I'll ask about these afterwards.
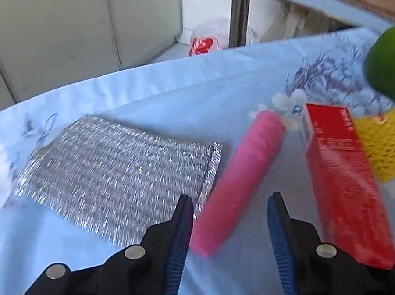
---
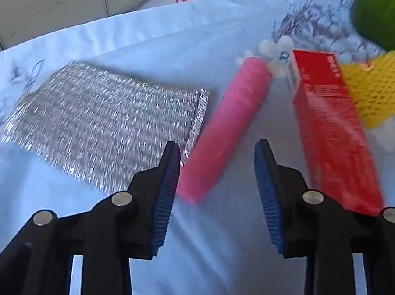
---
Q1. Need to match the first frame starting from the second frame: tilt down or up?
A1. up

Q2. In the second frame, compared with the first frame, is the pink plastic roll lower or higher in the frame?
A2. higher

